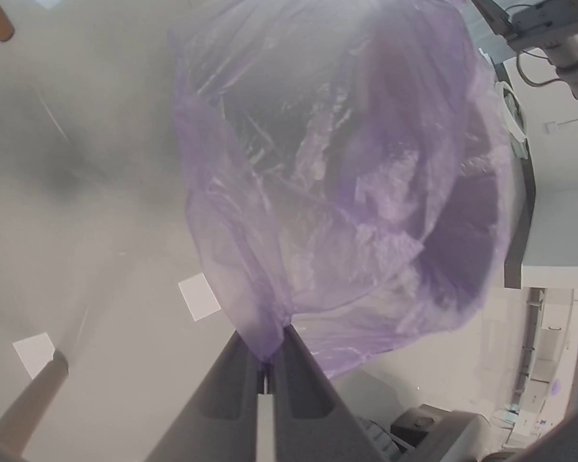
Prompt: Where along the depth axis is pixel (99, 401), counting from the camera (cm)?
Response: ~21 centimeters

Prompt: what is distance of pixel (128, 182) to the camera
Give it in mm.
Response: ~241 millimeters

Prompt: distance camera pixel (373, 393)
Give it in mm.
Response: ~459 millimeters

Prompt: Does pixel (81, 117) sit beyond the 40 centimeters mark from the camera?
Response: No

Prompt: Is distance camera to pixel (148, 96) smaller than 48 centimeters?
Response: Yes

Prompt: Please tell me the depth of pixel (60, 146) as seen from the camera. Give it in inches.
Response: ~8 inches

